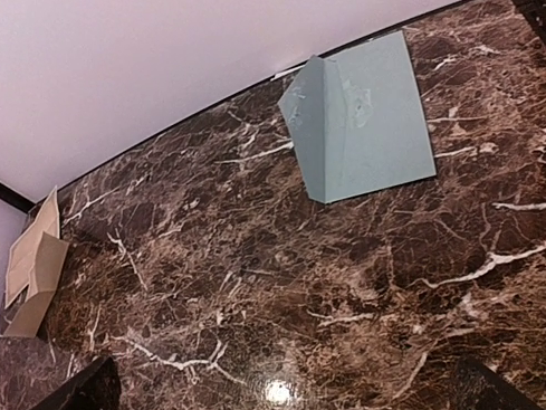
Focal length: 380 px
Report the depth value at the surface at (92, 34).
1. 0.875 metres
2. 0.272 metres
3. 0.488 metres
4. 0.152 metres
3.
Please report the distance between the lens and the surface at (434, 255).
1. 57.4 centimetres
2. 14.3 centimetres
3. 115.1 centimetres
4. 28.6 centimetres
4.
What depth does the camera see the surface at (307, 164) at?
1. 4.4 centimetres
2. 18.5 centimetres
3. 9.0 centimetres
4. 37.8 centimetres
4.
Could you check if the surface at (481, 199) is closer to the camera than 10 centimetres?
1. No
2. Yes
1.
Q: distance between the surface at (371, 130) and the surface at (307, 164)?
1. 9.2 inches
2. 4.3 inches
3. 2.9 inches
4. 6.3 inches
3.
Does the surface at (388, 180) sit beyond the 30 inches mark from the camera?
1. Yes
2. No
2.
